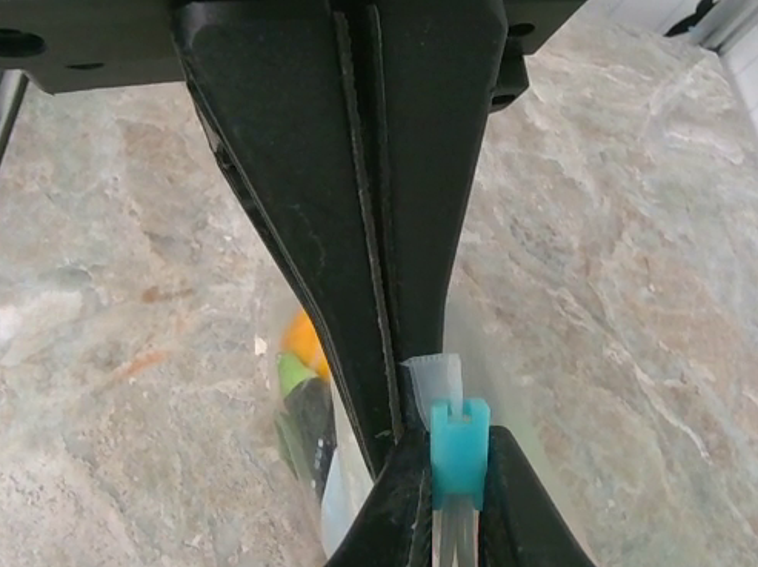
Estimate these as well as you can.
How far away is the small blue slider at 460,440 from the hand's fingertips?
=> 0.012 m
